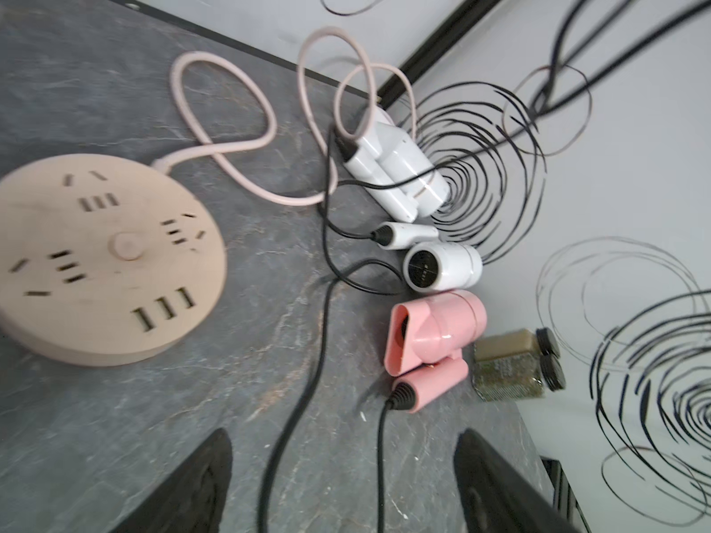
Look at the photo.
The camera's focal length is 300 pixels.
To push the round beige socket hub closer to the spice jar, which way in the camera image should the gripper shove it, right or left?
right
In 'the round beige socket hub is ___ the camera than the pink blow dryer', which phrase, farther from or closer to, would make the sentence wrong?
farther from
Placing cropped thumbnails of the spice jar and the round beige socket hub side by side in their original left-to-right order, which would be at the right end, the spice jar or the round beige socket hub?
the spice jar
